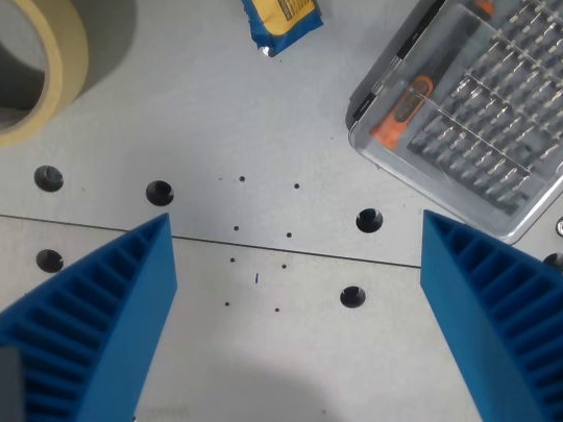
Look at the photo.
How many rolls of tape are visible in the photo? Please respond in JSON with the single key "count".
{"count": 1}
The blue bag seen at [275, 4] is how far from the camera? A rough figure will do.
34 cm.
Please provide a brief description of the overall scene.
A grey work surface with several dark round holes and a thin seam is viewed from above, with two ridged blue gripper fingers at the sides. A roll of tape lies at the upper left, and part of a blue and yellow packet appears at the top. A clear case containing small metal bits and an orange-handled tool rests at the upper right.
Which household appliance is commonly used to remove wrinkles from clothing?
A clothes iron
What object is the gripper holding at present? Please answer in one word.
Nothing
Distance of point [385, 312] relative to point [275, 206]? A rough figure will do.
11 cm.
